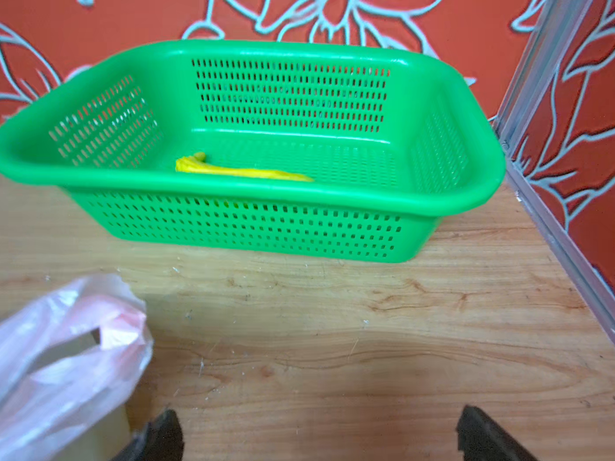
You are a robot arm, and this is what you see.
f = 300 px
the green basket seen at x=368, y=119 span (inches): 14.5
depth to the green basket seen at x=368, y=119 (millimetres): 382
